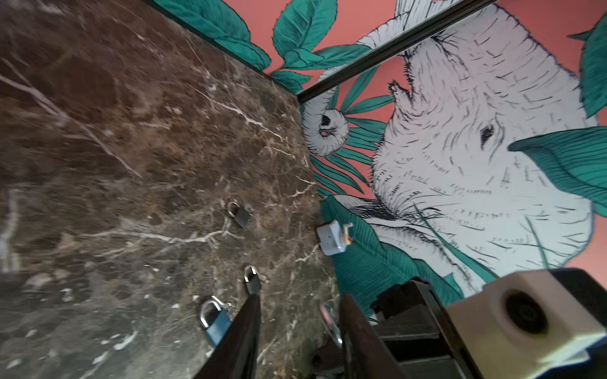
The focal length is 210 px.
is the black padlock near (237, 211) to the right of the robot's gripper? no
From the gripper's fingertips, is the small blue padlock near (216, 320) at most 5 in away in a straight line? no
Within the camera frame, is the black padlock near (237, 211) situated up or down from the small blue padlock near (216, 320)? up
